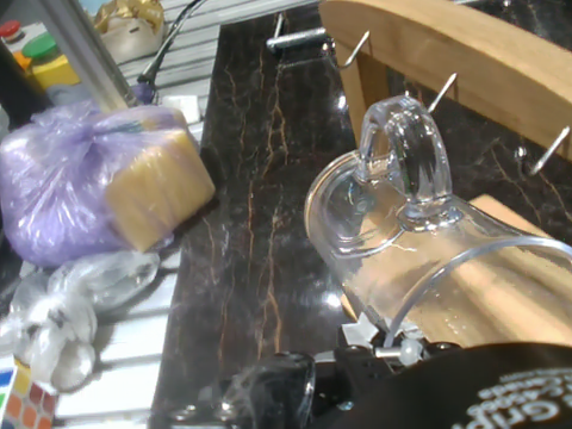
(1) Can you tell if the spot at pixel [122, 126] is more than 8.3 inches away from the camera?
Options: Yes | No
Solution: Yes
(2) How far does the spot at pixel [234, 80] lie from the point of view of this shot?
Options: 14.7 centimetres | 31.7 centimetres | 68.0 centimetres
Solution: 68.0 centimetres
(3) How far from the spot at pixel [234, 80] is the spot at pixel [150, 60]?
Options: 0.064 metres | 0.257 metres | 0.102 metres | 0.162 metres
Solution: 0.162 metres
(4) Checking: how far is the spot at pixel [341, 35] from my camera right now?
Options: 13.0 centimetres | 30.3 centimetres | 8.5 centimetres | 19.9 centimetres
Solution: 30.3 centimetres
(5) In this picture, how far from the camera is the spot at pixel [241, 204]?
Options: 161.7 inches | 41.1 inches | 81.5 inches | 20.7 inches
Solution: 20.7 inches
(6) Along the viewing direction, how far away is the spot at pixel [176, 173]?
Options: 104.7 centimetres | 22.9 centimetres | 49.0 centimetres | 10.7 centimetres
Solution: 49.0 centimetres
